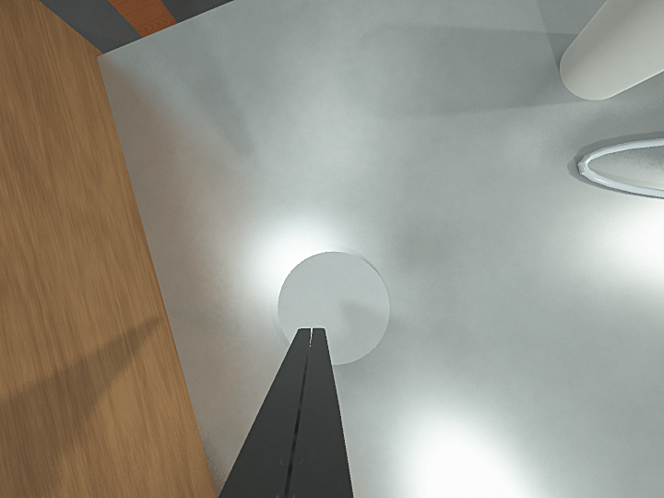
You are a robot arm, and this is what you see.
The range from the camera to the coaster @ column 336, row 303 is 20.3 centimetres.
Along the camera's viewing axis, point column 173, row 250 is 22.1 centimetres out.
Point column 255, row 39 lies at roughly 22.3 centimetres from the camera.
From the camera, point column 93, row 53 is more distant than point column 488, row 394 by 4.0 centimetres.
